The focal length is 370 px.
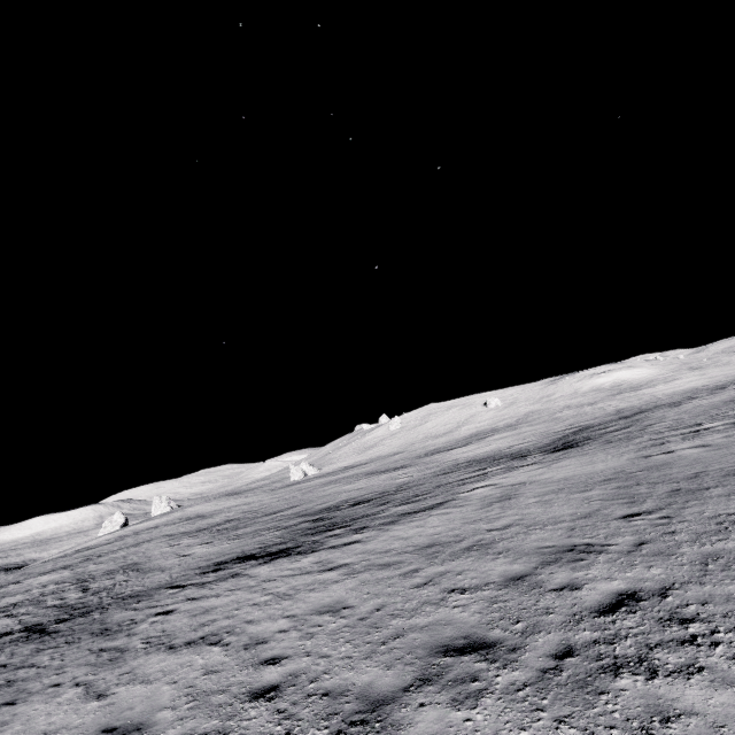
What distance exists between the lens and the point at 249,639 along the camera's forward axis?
8344 mm

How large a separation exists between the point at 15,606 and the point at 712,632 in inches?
1165

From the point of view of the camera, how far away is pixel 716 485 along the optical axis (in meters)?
10.1

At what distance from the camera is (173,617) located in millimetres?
11344

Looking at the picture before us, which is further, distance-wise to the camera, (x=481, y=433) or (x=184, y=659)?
(x=481, y=433)

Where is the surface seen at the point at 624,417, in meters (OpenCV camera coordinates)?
(24.03, 4.68, 34.41)

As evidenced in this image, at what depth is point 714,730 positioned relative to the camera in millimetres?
3525

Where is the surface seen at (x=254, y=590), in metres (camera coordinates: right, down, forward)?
(-3.65, 7.21, 11.87)

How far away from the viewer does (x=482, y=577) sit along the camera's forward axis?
27.3 ft

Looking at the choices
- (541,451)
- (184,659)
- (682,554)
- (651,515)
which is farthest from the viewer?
(541,451)

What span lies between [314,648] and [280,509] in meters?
30.2

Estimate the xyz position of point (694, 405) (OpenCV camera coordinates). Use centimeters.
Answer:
(2563, 302, 2883)

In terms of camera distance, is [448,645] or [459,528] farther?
[459,528]

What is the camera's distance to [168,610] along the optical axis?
12227mm

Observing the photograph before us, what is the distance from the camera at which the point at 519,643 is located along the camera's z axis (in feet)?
18.4

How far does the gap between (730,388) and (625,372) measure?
41429mm

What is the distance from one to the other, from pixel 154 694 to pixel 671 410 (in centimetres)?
3686

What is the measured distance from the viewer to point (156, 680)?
24.8ft

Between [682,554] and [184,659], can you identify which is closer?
[682,554]

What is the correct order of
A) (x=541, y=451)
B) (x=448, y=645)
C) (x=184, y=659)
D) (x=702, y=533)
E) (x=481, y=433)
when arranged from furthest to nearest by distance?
(x=481, y=433)
(x=541, y=451)
(x=184, y=659)
(x=702, y=533)
(x=448, y=645)

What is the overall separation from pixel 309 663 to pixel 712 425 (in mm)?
22464

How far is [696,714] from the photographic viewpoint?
3.73 meters

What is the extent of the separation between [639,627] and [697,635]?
2.18ft
